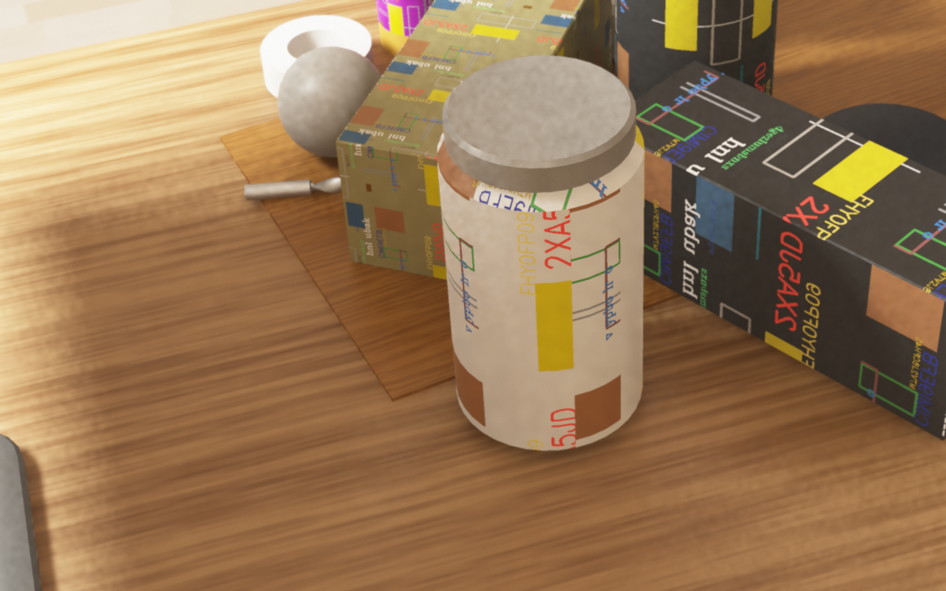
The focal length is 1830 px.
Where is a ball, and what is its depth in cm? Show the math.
Pixel: (324, 96)
Opposite edges: (295, 143), (347, 49)
Apparent size = √((347 - 295)² + (143 - 49)²) = 107 px
Real size ≈ 5.4 cm
Depth = focal length × real size / apparent size = 1830 × 5.4 / 107 = 92.4 cm
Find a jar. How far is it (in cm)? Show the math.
Pixel: (544, 250)
Opposite edges: (540, 55), (540, 450)
Apparent size = 450 - 55 = 395 px
Real size ≈ 16.6 cm
Depth = focal length × real size / apparent size = 1830 × 16.6 / 395 = 76.9 cm
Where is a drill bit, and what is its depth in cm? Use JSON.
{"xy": [290, 188], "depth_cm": 91.9}
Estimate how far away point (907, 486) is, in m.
0.76
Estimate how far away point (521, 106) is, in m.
0.71
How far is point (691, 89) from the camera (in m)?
0.85
